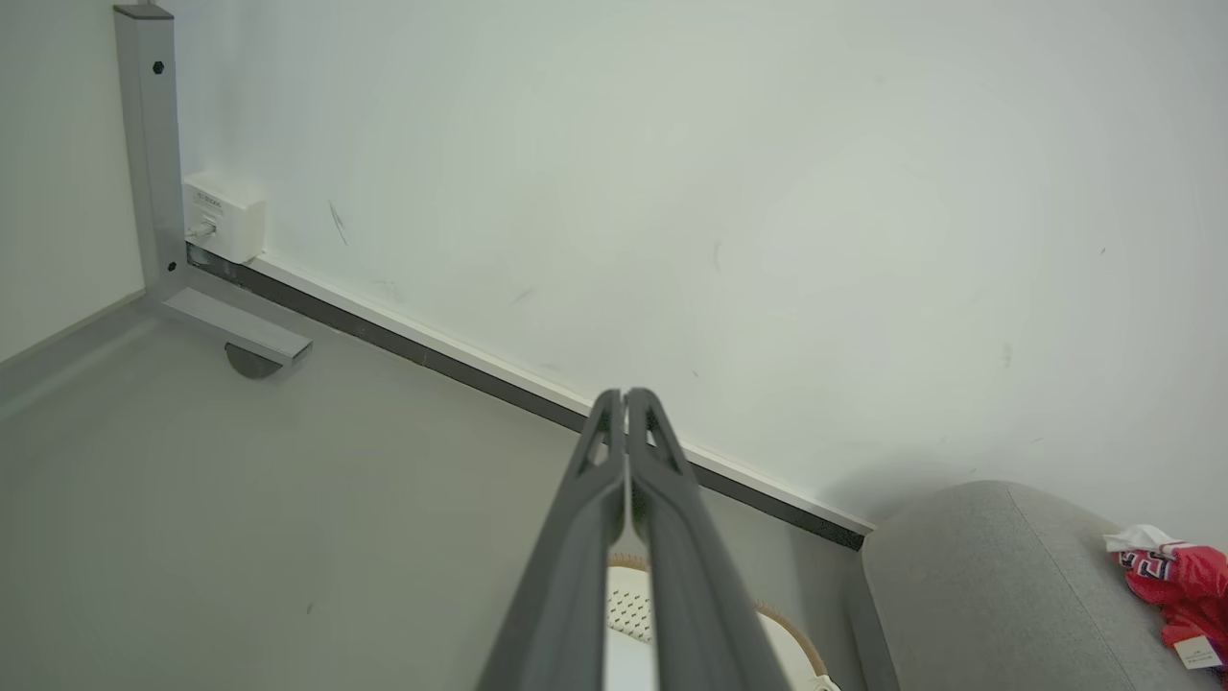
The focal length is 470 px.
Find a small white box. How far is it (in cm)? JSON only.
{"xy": [224, 209], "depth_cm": 58.1}
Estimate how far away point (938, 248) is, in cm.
55.4
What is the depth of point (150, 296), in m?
0.52
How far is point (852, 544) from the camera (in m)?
0.85
